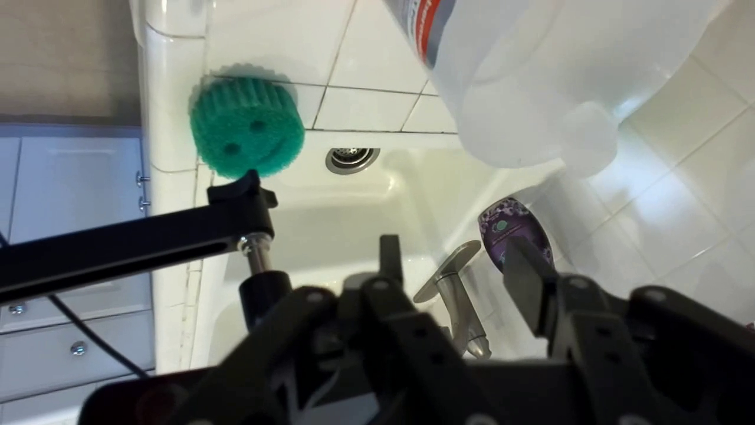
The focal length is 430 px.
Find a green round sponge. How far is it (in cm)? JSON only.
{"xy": [248, 128], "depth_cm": 38.2}
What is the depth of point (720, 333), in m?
0.10
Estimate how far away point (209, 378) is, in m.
0.09
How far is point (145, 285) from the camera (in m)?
1.12
